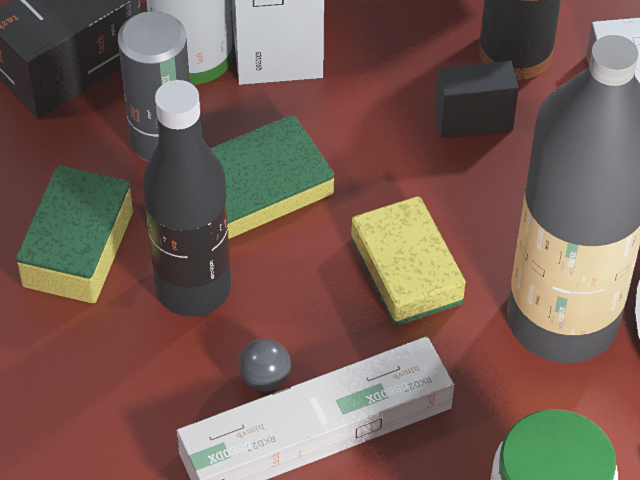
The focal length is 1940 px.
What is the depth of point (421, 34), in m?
1.677
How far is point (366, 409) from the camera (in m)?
1.418
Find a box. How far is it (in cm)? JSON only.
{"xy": [319, 416], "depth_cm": 141.4}
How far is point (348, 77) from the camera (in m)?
1.648
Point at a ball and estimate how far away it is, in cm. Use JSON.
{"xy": [264, 364], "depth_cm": 143.9}
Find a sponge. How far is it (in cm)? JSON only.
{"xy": [75, 234], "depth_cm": 150.2}
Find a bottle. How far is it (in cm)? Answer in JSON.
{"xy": [186, 208], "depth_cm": 139.3}
